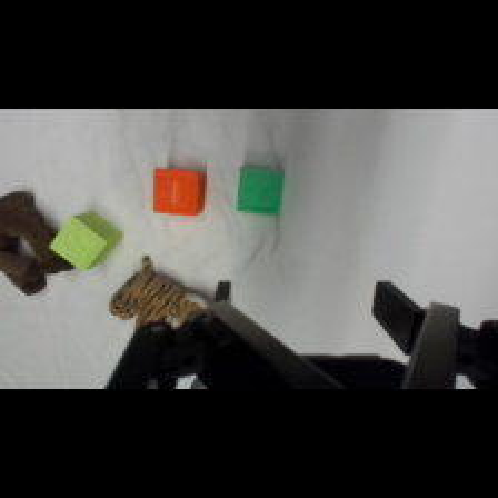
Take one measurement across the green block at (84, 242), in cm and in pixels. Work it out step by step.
True size ≈ 6.6 cm
Edge pixels: (71, 261), (101, 220)
Apparent size = √((101 − 71)² + (261 − 220)²) = 51 px
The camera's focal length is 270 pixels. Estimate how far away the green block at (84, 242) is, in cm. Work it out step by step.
Distance = focal length × true size ÷ apparent size = 270 × 6.6 ÷ 51 = 34.9 cm
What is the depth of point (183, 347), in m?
0.100
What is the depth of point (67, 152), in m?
0.368
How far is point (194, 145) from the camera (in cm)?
36.7
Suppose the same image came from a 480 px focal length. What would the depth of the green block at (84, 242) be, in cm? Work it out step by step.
Distance = focal length × true size ÷ apparent size = 480 × 6.6 ÷ 51 = 62.1 cm
